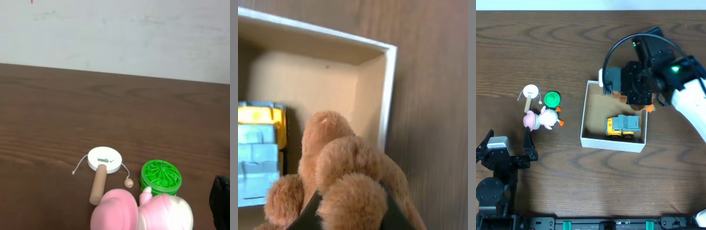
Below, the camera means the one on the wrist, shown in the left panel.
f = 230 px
**Question:** Do you need to move left to be aligned with the green round ridged toy located at (160, 175)?
**Answer:** No

**Question:** Find the distance between the green round ridged toy located at (160, 175) and the camera. A rough figure will do. Don't use digits.
**Answer:** Twenty-nine centimetres

